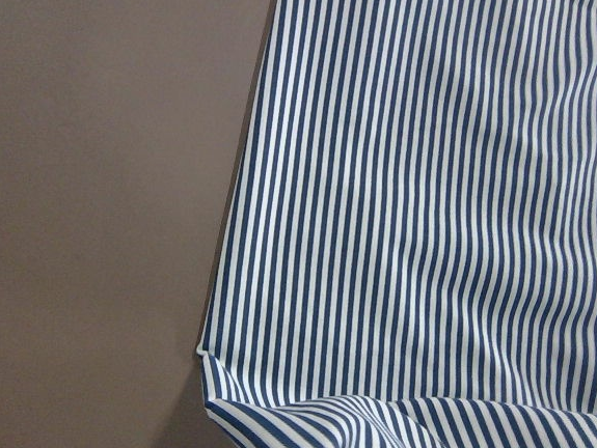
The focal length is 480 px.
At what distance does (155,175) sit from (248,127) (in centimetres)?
5.5

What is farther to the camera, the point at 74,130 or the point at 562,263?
the point at 562,263

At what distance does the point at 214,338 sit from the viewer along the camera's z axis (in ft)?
0.802

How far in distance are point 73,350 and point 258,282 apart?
9.8 centimetres

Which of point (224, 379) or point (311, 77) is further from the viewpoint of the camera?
point (311, 77)

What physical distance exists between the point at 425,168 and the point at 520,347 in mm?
118

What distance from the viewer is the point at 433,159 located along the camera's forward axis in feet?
0.914

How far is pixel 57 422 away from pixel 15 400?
0.023 metres

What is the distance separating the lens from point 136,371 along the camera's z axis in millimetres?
242

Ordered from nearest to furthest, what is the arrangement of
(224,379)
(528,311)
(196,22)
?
1. (224,379)
2. (196,22)
3. (528,311)

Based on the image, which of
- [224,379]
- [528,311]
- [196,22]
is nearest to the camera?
[224,379]

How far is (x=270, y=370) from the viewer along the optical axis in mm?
247

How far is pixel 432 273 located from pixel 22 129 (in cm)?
22.9

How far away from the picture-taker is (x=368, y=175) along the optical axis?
0.267 m

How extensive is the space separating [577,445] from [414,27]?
236 millimetres

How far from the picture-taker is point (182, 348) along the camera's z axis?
0.246 meters

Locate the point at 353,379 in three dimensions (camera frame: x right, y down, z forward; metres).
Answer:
(0.029, 0.083, 0.257)

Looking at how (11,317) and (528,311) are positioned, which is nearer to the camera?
(11,317)

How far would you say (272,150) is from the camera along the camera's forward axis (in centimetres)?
25.7

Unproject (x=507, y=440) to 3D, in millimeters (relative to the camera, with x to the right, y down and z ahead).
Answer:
(104, 108, 237)

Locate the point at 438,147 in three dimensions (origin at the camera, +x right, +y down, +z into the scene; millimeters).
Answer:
(81, -44, 280)

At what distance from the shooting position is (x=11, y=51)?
0.807 ft

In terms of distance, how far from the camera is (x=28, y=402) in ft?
0.772
